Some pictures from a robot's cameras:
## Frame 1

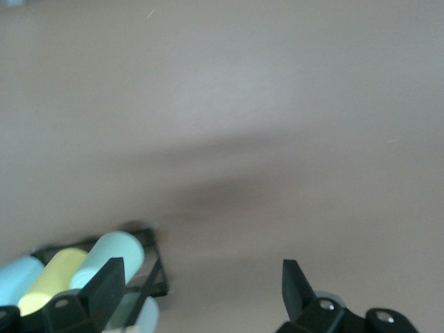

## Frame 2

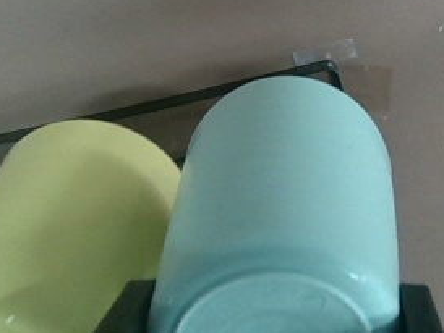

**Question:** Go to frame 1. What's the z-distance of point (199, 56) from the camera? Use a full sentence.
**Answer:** The range from the camera to point (199, 56) is 16.9 in.

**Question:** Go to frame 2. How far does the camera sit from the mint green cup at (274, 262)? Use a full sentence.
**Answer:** The distance from the camera to the mint green cup at (274, 262) comes out to 5.1 in.

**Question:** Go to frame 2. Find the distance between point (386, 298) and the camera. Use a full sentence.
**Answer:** Point (386, 298) has a depth from the camera of 5.3 in.

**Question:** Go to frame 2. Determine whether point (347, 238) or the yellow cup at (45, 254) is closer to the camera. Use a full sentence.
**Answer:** Between the yellow cup at (45, 254) and point (347, 238), the nearer to the camera turns out to be point (347, 238).

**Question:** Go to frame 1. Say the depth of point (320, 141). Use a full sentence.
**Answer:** Seen from the camera, point (320, 141) lies at a depth of 18.0 in.

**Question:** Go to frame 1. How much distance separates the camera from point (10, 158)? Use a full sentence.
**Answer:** The distance from the camera to point (10, 158) comes out to 18.0 in.

